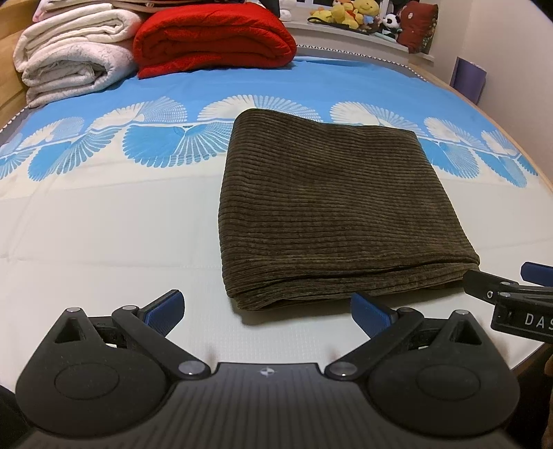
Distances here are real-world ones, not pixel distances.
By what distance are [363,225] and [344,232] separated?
0.089ft

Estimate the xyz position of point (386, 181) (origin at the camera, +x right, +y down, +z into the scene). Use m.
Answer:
(0.151, -0.066, 0.322)

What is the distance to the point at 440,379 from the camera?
0.160 ft

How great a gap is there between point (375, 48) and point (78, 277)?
1572 millimetres

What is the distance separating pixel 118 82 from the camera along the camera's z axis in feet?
2.249

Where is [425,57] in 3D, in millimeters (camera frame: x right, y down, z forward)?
(922, -1052, 1104)

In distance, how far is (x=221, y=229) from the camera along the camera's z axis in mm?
235

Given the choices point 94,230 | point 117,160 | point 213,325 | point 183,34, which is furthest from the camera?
point 183,34

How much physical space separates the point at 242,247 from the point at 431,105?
2.741ft

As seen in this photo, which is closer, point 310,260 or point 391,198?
point 310,260

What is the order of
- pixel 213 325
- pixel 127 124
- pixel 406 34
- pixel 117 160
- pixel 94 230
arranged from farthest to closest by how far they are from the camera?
pixel 406 34 > pixel 127 124 > pixel 117 160 > pixel 94 230 > pixel 213 325

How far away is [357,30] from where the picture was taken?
3.476ft

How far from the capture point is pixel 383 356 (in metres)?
0.065

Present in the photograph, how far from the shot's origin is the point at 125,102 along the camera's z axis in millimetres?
548

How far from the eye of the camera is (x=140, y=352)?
6.8 cm

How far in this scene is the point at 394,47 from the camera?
1080mm

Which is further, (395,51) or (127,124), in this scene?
(395,51)

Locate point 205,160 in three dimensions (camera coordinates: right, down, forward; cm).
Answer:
(-10.2, -10.7, 37.1)

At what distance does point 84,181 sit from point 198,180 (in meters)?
0.202

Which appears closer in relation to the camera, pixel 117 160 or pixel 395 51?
pixel 117 160

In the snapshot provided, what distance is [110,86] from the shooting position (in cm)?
66.9

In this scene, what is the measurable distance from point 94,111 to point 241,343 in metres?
0.701

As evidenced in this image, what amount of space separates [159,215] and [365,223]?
0.774ft
